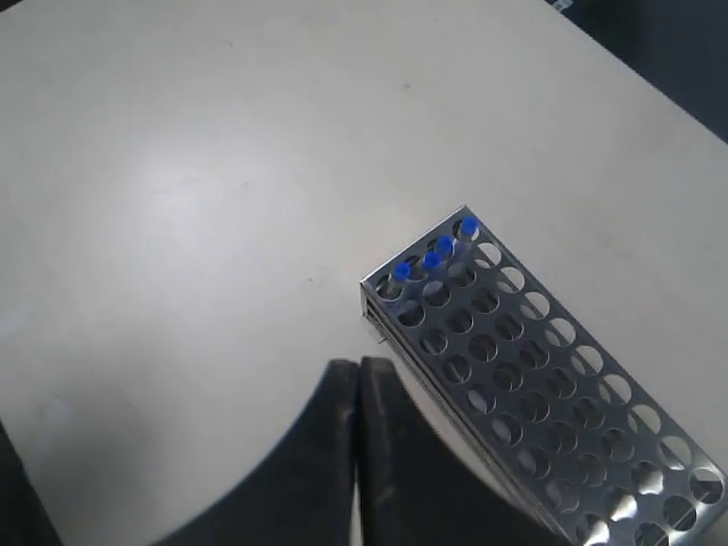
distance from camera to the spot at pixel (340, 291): 51.4 centimetres
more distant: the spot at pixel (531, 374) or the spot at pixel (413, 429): the spot at pixel (531, 374)
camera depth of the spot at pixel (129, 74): 62.3 centimetres
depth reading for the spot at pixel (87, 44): 64.4 centimetres
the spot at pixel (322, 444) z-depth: 8.2 centimetres
